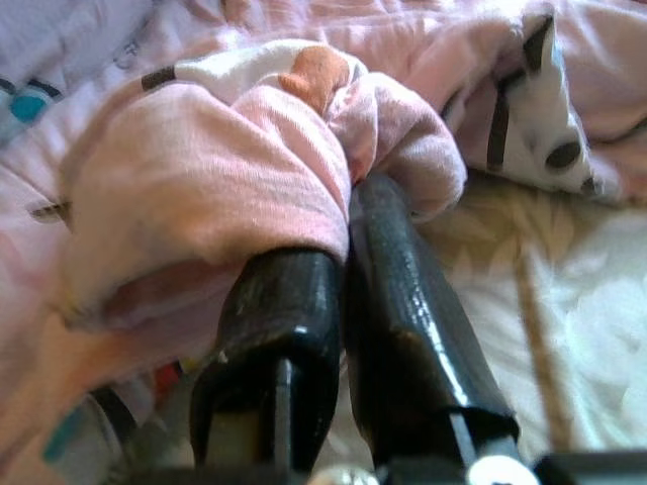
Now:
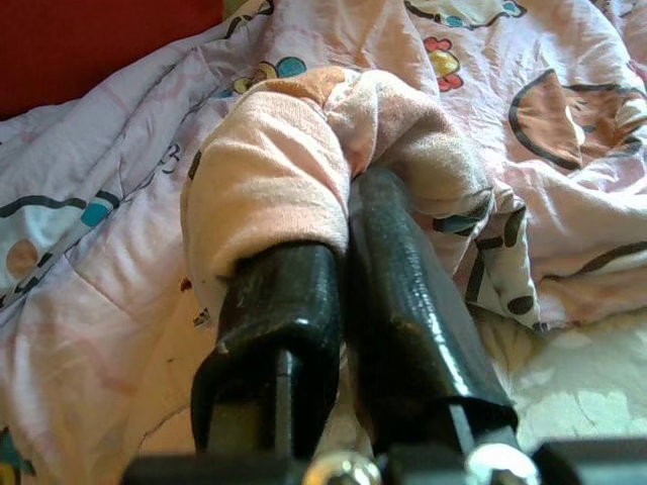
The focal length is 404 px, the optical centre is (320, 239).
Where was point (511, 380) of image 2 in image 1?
[553, 268]
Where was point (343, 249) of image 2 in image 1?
moved
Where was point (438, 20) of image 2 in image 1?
out of view
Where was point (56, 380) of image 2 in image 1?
out of view
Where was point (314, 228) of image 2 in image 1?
moved
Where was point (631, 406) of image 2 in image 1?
out of view
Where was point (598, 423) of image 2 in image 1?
out of view
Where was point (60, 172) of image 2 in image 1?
out of view
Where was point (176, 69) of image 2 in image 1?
out of view
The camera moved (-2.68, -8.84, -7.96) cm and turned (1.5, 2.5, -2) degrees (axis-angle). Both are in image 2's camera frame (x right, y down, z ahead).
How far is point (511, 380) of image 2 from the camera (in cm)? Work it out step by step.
Match in image 1: (553, 268)
Lens distortion: small
Corrected for the turn = (553, 268) rotated by (-1.5, -2.5, 2) degrees = (529, 285)
Parallax in y = 285 - 380 = -95 px
Pixels from centre = 285 - 239 = 46 px
Depth = (focal length × move down - pixels from centre × move ahead) / parallax = (404 × (-8.84) - 46 × (-7.96)) / (-95) = (-3571.36 - (-366.16)) / (-95) = -3205.2 / (-95) = 33.7 cm
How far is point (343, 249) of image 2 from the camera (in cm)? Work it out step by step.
Match in image 1: it moved, so can't triangulate
Estimated depth ≈ 6.5 cm
